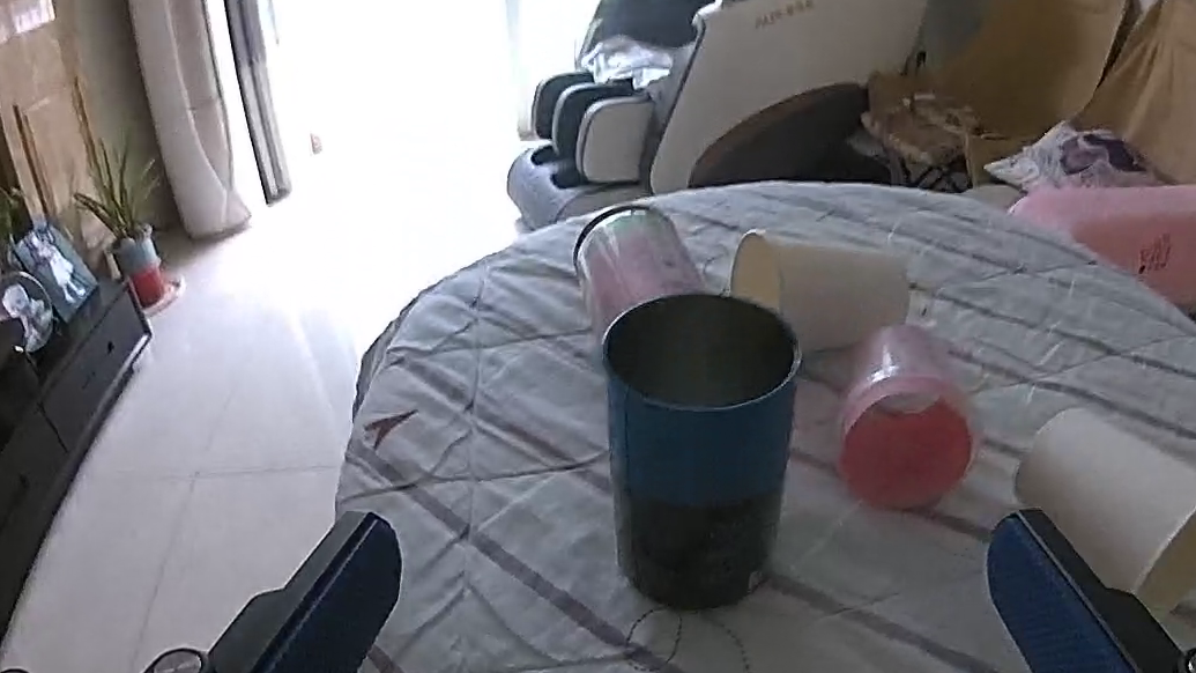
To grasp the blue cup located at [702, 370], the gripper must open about 5.7 cm.
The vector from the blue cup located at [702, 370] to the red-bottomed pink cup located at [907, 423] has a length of 9.4 cm.
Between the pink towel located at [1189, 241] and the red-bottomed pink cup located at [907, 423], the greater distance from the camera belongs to the pink towel.
